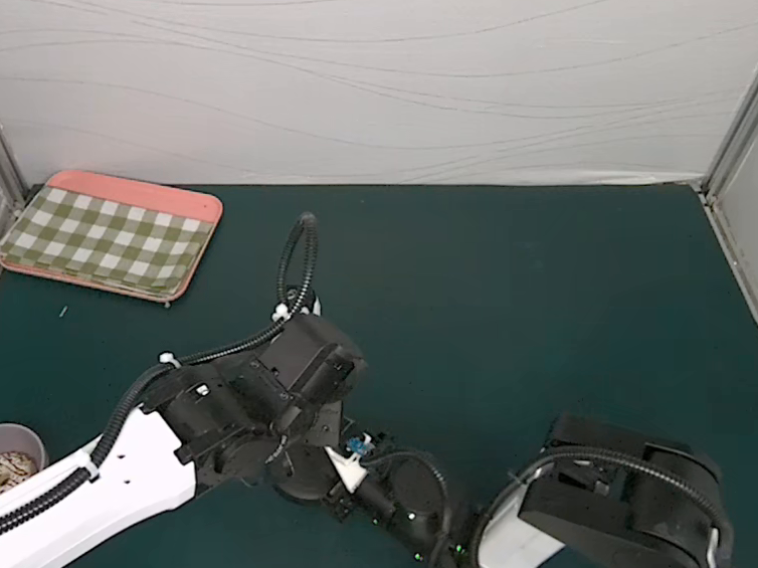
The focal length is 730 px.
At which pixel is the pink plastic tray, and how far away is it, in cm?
(110, 189), 123.2 cm
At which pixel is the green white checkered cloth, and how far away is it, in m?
(86, 238), 1.162 m
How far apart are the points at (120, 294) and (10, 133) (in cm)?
33.3
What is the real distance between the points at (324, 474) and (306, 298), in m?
0.293
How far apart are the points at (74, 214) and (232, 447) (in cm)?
79.7
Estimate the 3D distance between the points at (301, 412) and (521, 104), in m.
0.756
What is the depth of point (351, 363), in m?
0.588
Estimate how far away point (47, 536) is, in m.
0.450
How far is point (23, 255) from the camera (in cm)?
113.4
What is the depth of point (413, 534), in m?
0.729
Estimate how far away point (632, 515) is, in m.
0.521
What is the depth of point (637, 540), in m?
0.511
